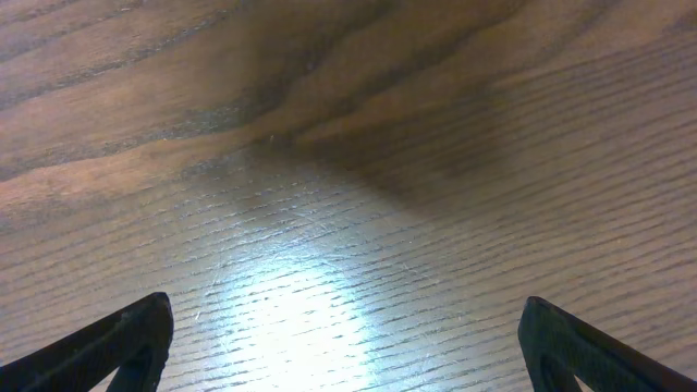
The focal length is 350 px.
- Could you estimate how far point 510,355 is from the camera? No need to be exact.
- 15 cm.
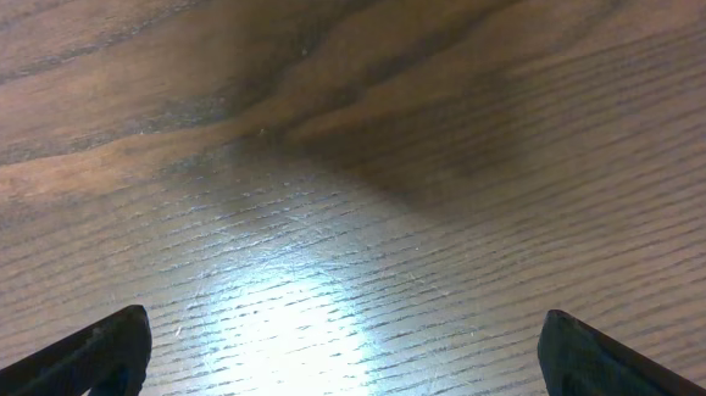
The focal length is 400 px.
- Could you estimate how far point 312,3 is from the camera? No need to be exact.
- 13 cm.
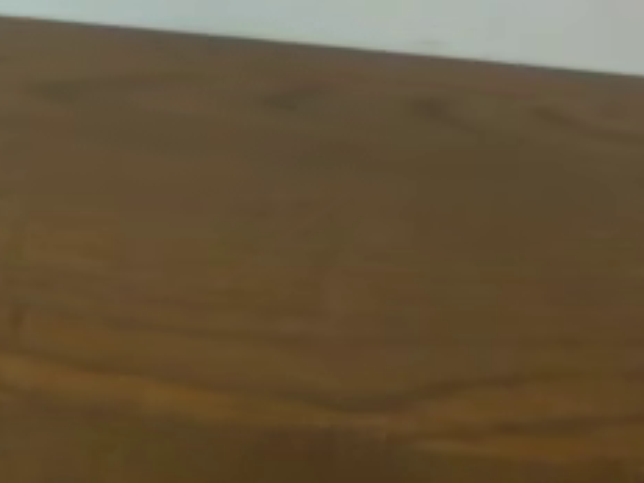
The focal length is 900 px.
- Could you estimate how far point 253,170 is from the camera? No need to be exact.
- 47 cm.
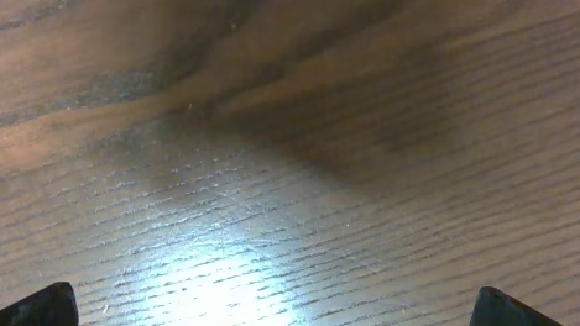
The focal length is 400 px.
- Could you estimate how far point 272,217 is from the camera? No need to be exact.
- 14 cm.
